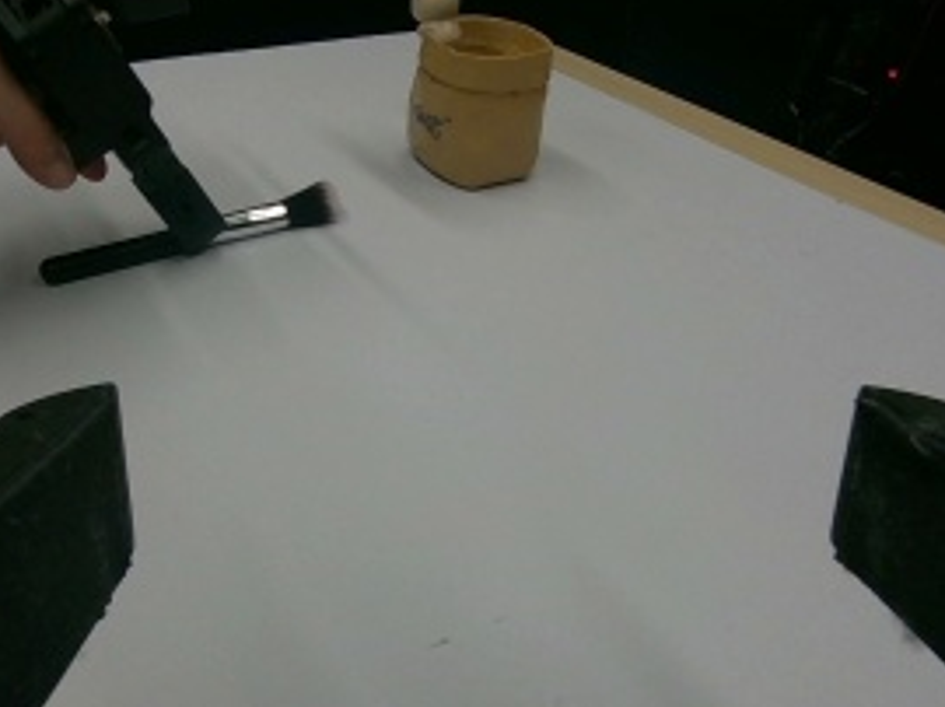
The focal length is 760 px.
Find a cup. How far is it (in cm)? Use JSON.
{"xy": [477, 99], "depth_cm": 41.0}
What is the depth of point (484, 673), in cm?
20.5
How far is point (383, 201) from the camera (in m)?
0.430
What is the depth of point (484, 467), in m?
0.267
